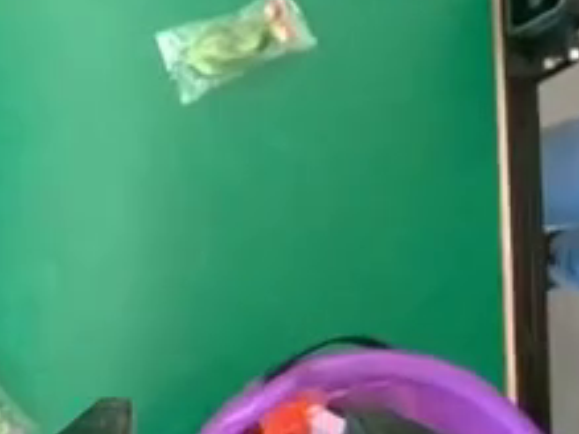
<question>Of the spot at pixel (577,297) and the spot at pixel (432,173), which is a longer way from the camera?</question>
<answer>the spot at pixel (577,297)</answer>
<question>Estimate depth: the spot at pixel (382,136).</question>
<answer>47.4cm</answer>
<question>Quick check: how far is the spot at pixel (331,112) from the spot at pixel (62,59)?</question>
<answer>14.3cm</answer>
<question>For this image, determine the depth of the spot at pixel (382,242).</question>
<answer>46.5cm</answer>
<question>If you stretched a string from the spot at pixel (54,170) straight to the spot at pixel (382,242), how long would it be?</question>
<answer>17.5cm</answer>
